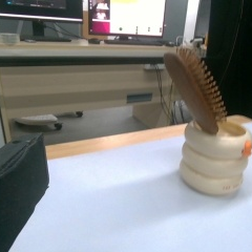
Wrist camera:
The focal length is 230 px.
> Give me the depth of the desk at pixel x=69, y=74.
141 centimetres
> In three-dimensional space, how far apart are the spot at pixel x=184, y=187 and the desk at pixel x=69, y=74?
121 centimetres
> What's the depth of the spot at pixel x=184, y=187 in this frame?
37 centimetres
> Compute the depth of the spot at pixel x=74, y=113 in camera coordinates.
232 centimetres
